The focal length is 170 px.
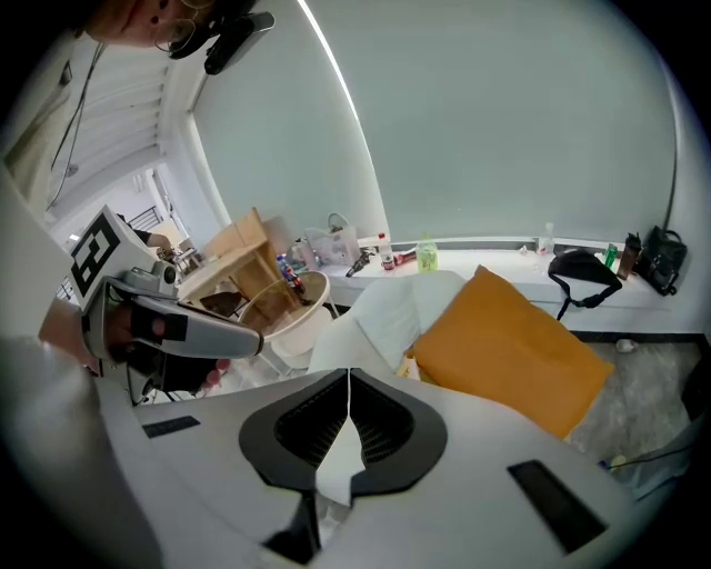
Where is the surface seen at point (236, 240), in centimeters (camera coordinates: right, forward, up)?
(-115.8, 141.2, 47.7)

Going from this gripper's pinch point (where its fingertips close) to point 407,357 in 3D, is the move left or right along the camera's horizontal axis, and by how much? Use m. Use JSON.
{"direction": "right", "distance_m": 0.175}

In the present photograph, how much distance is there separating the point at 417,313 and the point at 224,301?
1.360 meters

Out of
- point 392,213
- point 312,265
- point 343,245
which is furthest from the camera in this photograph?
point 312,265

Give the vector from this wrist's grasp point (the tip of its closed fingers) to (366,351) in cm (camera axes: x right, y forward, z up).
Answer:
(4.5, 45.4, -16.2)

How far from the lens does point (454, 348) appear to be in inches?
16.26

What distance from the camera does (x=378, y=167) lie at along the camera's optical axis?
0.720 m

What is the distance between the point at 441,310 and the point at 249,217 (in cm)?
146.0

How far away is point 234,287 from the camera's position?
1.695 meters

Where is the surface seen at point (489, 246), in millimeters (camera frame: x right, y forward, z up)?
(717, 748, 232)

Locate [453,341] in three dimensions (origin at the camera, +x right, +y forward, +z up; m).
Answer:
(0.277, 0.424, -0.147)

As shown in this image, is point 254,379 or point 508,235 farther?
point 254,379

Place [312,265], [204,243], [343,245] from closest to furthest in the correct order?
[343,245] < [312,265] < [204,243]

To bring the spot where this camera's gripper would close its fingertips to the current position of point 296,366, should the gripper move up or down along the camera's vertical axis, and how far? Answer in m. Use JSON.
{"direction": "down", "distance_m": 0.426}

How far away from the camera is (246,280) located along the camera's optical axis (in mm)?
1518

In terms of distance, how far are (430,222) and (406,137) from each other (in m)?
0.419

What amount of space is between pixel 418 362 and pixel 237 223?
170.6cm

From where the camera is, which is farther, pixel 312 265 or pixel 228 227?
pixel 228 227

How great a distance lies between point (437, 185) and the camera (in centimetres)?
65.2

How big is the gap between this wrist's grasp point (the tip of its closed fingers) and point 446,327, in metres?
0.456

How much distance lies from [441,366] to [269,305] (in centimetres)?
116.1

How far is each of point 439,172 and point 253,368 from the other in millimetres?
1701

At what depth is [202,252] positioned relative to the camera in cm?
213.6

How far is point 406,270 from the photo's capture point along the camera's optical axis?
861mm

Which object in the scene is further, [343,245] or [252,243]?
[252,243]

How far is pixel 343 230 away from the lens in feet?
3.373

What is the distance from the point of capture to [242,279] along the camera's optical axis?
154.6cm
